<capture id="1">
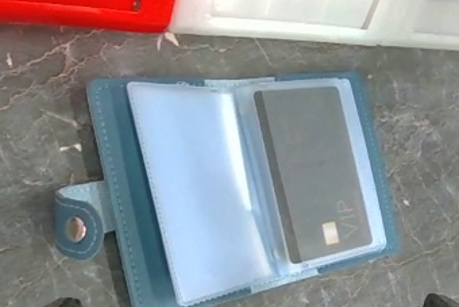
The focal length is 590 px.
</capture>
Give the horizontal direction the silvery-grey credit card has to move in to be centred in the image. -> left
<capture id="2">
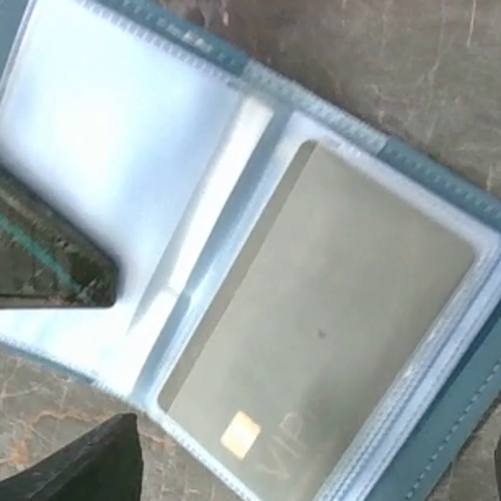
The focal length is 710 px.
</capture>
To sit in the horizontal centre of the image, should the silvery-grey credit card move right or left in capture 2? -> left
